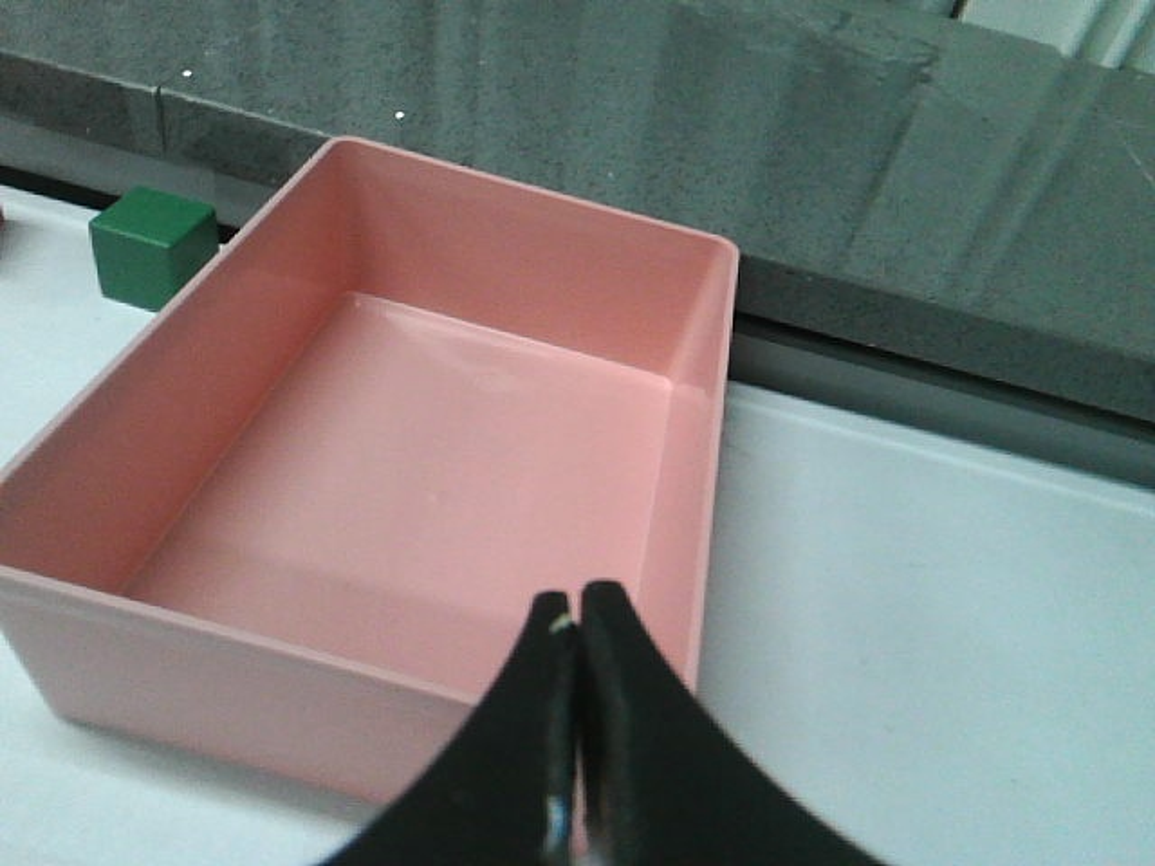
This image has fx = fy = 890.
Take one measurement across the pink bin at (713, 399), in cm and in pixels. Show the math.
Real size ≈ 23.9 cm
Edges: (80, 394), (708, 566)
Apparent size = √((708 - 80)² + (566 - 394)²) = 651 px
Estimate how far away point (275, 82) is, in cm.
54.8
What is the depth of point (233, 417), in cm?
44.4
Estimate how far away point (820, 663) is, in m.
0.427
